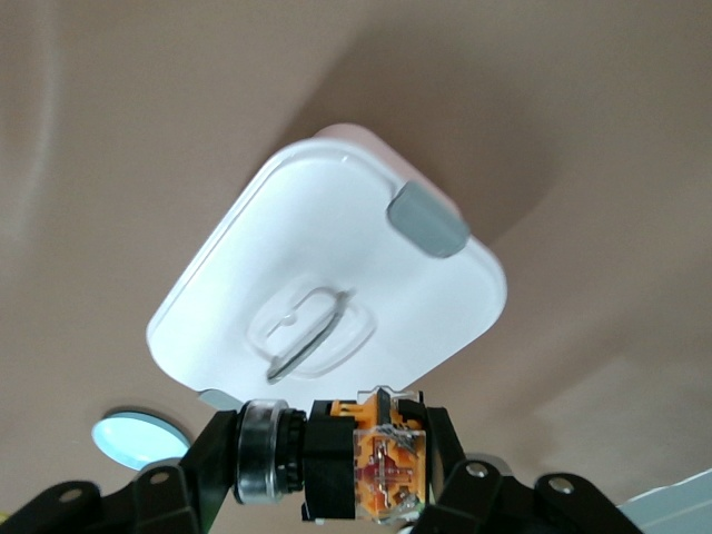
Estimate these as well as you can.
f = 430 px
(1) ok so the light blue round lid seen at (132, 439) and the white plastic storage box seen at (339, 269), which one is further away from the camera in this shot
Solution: light blue round lid
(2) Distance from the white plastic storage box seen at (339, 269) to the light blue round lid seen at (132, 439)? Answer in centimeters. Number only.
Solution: 70.0
